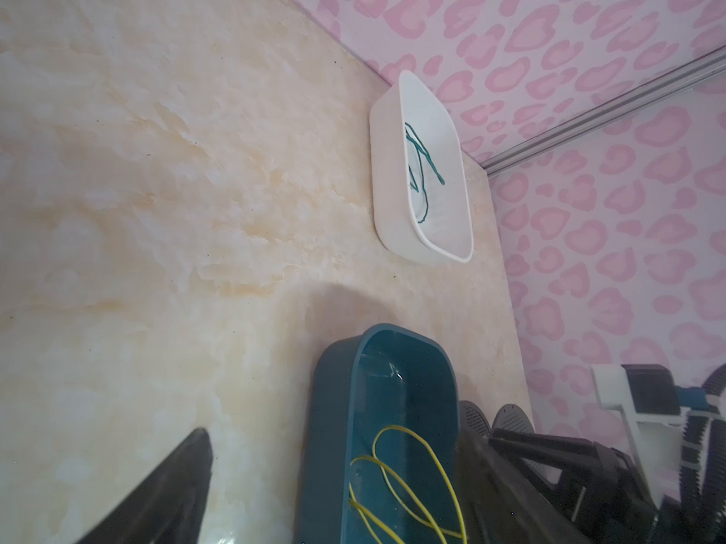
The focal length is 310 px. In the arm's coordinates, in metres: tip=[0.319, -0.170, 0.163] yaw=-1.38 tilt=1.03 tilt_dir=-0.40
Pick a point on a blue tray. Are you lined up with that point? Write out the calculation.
Blue tray: pixel (330, 424)
Going straight down, the gripper lands at: (167, 415)
Offset right in the picture: about 0.106 m
Offset up in the picture: about -0.010 m
Picture right, in the arm's axes = (cos(yaw), sin(yaw)) = (cos(-1.38), sin(-1.38)) = (0.190, -0.982)
Picture up, in the arm's axes = (-sin(yaw), cos(yaw)) = (0.982, 0.190)
Move = offset right * picture right + offset up * picture up = 0.106 * (0.190, -0.982) + (-0.010) * (0.982, 0.190) = (0.010, -0.106) m
New position = tip + move = (0.319, -0.170) + (0.010, -0.106) = (0.329, -0.276) m
Length of the move = sqrt(0.010^2 + (-0.106)^2) = 0.106 m
Lined up (within 0.02 m)? 0.106 >= 0.02, so no
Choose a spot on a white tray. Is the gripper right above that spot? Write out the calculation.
White tray: pixel (391, 188)
Going straight down, the gripper lands at: (167, 415)
Offset right in the picture: about 0.203 m
Offset up in the picture: about 0.226 m
Picture right, in the arm's axes = (cos(yaw), sin(yaw)) = (cos(-1.38), sin(-1.38)) = (0.190, -0.982)
Picture up, in the arm's axes = (-sin(yaw), cos(yaw)) = (0.982, 0.190)
Move = offset right * picture right + offset up * picture up = 0.203 * (0.190, -0.982) + 0.226 * (0.982, 0.190) = (0.261, -0.156) m
New position = tip + move = (0.319, -0.170) + (0.261, -0.156) = (0.580, -0.326) m
Length of the move = sqrt(0.261^2 + (-0.156)^2) = 0.304 m
Lined up (within 0.02 m)? 0.304 >= 0.02, so no
